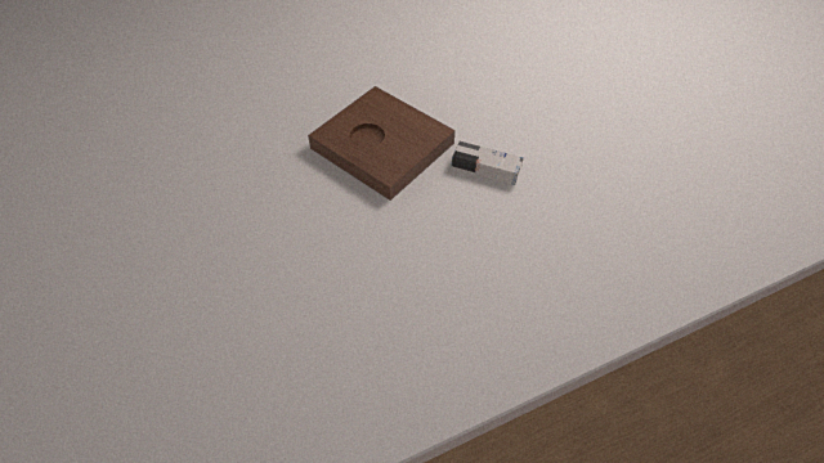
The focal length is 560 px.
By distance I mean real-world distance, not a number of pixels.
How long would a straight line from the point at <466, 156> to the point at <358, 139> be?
Around 12.2 cm.
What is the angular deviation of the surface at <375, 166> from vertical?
Around 90°.
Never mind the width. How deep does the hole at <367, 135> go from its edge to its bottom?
Around 0.7 cm.
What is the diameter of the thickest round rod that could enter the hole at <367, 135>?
Around 3.9 cm.
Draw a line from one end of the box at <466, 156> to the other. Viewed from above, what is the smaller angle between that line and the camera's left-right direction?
Around 21°.
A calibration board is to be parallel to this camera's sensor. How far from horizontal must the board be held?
Around 37°.
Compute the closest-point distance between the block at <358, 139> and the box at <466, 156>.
Around 1.2 cm.
